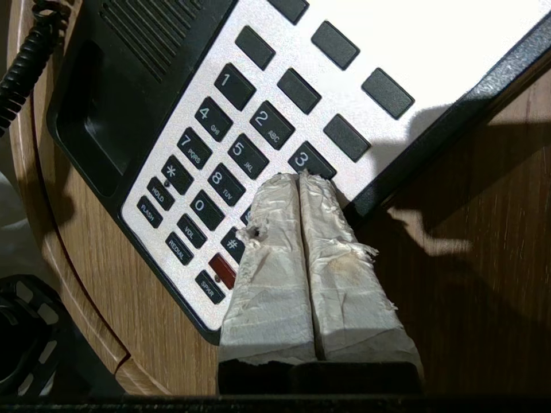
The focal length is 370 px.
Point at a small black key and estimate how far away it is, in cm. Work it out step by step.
Location: (294, 86)
Edge pixels: (283, 75), (314, 106)
Size in the image = √((314 - 283)² + (106 - 75)²) = 44 px
Physical size ≈ 1.6 cm
Distance = focal length × physical size / size in the image = 370 × 1.6 / 44 = 13.5 cm
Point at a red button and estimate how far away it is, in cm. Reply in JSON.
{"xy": [218, 264], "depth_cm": 16.8}
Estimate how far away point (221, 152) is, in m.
0.154
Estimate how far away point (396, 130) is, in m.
0.119
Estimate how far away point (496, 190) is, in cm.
13.9
